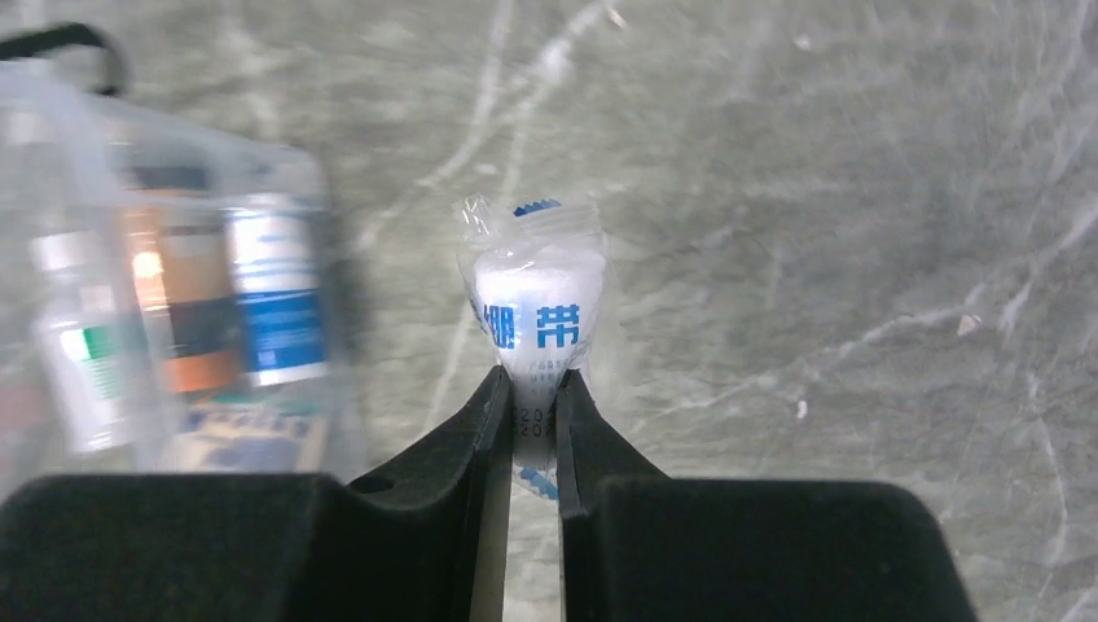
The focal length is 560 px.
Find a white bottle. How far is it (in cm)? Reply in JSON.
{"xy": [74, 327], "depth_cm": 24.9}
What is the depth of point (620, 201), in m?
0.247
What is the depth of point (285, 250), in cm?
24.1
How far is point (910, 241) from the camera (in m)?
0.230
